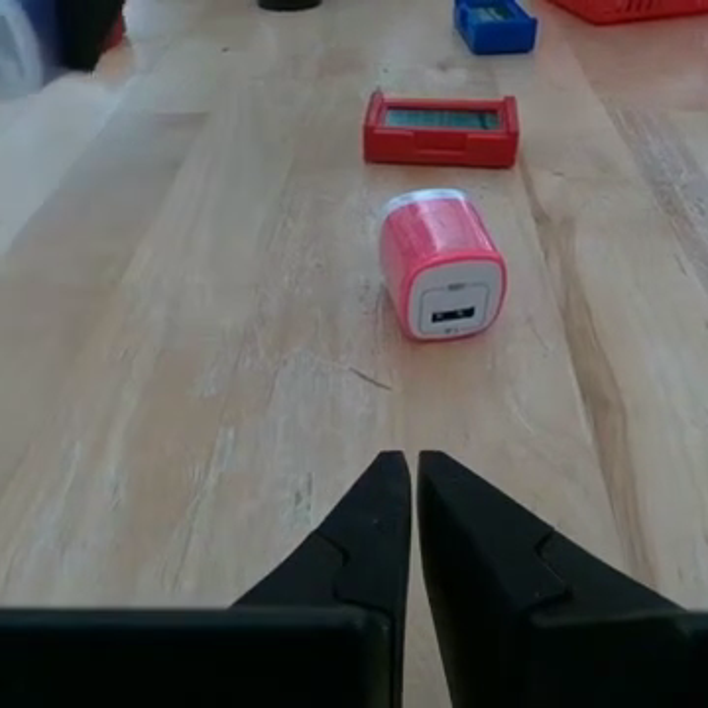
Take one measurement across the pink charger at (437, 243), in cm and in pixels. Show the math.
True size: about 4.4 cm
Edge pixels: (424, 191), (461, 337)
Size in pixels = sqrt((461 - 424)^2 + (337 - 191)^2) = 151 px
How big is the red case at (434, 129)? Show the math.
True size: about 6.1 cm
Edge pixels: (364, 126), (517, 133)
Size in pixels = sqrt((517 - 364)^2 + (133 - 126)^2) = 153 px
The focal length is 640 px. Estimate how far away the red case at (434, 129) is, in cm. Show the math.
Depth = focal length * true size / size in pixels = 640 * 6.1 / 153 = 25.5 cm
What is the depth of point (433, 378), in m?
0.17
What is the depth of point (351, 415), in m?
0.16
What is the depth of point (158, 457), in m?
0.16
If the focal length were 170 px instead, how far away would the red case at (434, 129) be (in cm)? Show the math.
Depth = focal length * true size / size in pixels = 170 * 6.1 / 153 = 6.8 cm
